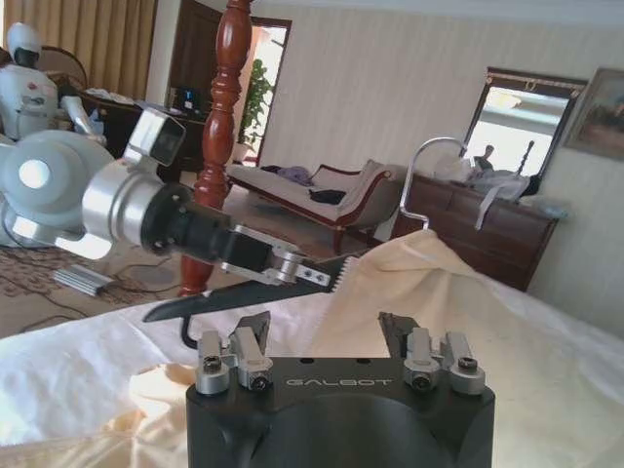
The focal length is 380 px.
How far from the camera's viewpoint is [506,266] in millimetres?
2932

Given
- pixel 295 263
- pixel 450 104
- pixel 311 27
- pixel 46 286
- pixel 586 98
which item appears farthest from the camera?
pixel 311 27

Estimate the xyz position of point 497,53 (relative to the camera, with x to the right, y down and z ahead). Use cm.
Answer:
(165.1, -159.5, 327.3)

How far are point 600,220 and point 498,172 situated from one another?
850mm

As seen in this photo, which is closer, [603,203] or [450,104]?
[603,203]

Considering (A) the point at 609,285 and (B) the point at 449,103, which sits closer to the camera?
(A) the point at 609,285

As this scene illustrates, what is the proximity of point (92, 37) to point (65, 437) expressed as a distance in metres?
5.099

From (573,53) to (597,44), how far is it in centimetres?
14.5

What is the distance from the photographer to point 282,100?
15.296 feet

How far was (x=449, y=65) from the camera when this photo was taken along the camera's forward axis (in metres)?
3.505

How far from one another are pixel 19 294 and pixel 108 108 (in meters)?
1.742

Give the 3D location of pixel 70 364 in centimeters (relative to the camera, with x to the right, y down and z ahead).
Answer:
(-35.8, 19.3, 57.1)

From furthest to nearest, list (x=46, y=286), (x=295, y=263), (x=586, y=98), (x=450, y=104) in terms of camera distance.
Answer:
(x=450, y=104) → (x=586, y=98) → (x=46, y=286) → (x=295, y=263)

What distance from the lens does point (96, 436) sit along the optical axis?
45.7 cm

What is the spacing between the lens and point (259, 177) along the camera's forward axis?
160.85 inches

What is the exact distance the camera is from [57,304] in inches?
67.02

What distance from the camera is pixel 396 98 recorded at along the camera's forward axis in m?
3.829

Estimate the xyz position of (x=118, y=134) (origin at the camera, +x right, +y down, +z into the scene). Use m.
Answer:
(-1.539, -0.840, 3.092)

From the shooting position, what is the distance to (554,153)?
121.70 inches

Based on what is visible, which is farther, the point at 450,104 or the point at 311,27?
the point at 311,27

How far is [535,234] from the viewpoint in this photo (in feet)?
9.180

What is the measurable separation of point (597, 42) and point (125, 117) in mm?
3714

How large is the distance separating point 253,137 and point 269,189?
1992mm
